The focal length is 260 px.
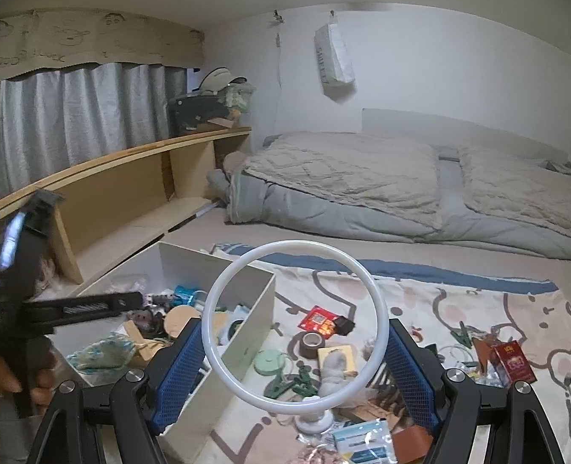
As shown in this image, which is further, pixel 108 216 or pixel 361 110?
pixel 361 110

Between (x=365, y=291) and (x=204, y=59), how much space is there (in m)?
1.427

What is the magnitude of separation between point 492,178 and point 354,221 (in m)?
0.549

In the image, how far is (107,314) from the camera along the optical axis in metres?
0.157

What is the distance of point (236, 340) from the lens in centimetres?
29.2

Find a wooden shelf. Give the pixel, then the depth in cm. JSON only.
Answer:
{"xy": [123, 189], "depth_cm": 86.3}

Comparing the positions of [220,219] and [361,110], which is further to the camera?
[361,110]

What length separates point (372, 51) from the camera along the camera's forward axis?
927mm

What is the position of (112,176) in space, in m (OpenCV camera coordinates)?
(-0.640, -0.217, 0.803)

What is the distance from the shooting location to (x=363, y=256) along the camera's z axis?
0.686m

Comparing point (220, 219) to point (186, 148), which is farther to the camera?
point (186, 148)

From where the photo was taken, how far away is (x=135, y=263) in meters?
0.428

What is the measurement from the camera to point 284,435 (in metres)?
0.248

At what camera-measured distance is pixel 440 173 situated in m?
0.885

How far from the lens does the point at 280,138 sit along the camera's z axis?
1067 mm

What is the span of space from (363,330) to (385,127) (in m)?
0.947

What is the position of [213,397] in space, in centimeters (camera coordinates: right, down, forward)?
(-8.5, 18.6, 24.8)

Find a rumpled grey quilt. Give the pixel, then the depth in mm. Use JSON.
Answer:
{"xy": [399, 189], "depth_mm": 776}

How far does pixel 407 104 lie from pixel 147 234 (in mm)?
1152
